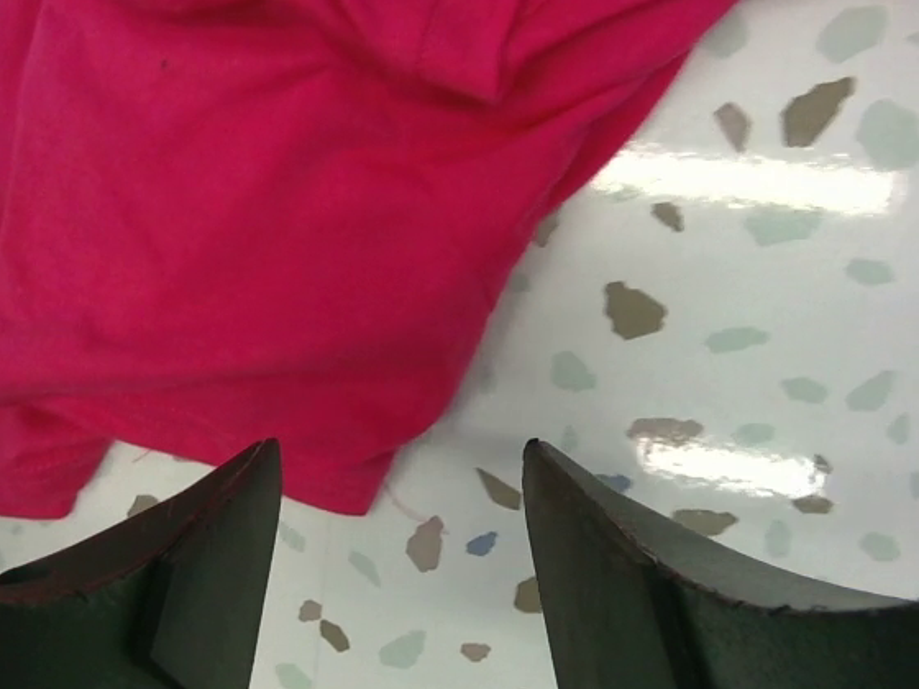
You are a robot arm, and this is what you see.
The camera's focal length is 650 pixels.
The pink fabric located at (191, 215) sits 19 cm from the camera.
From the hand's current position, the pink fabric located at (191, 215) is to the left.
